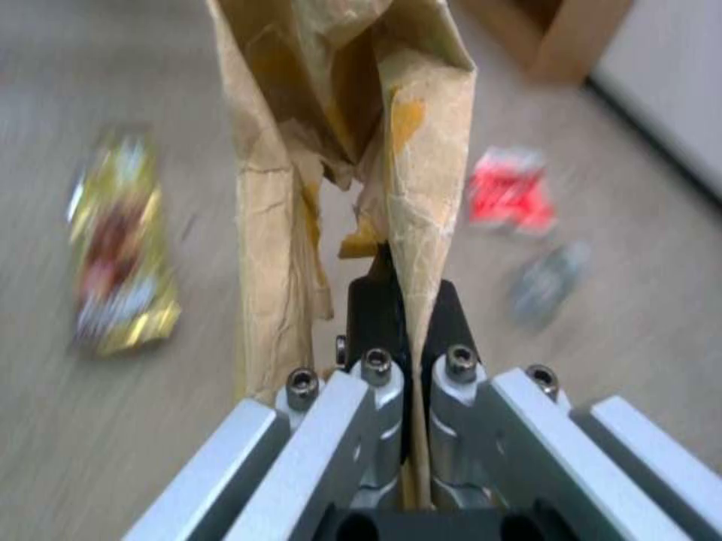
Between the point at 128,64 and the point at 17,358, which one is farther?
the point at 128,64

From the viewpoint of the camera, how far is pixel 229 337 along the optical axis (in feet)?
1.246

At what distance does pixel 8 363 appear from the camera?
30.1 centimetres

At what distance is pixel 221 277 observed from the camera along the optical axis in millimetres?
416

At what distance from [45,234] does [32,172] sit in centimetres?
7.9

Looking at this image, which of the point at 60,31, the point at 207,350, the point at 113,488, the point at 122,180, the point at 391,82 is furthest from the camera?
the point at 60,31

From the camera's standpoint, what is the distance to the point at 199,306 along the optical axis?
1.270ft

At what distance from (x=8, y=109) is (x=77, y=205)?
0.151 metres

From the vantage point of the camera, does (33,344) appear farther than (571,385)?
No

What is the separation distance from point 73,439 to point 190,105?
1.335ft

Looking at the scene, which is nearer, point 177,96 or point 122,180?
point 122,180

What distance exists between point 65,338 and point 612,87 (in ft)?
4.495

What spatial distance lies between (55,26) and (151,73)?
144mm

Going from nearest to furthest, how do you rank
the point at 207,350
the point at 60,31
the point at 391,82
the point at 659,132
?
the point at 391,82 → the point at 207,350 → the point at 60,31 → the point at 659,132

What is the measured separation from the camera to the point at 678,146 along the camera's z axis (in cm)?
99.3

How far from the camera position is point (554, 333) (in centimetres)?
56.5

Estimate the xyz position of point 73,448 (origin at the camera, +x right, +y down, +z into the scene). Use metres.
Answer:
(-0.226, 0.103, 0.285)

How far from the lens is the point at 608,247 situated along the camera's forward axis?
0.761 m

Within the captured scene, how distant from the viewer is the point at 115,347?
0.322 m

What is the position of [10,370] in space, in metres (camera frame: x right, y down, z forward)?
(-0.288, 0.060, 0.299)

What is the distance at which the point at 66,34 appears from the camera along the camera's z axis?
0.556m

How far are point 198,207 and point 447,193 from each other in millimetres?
416

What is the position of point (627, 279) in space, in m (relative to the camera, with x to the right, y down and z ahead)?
(0.540, 0.010, 0.738)
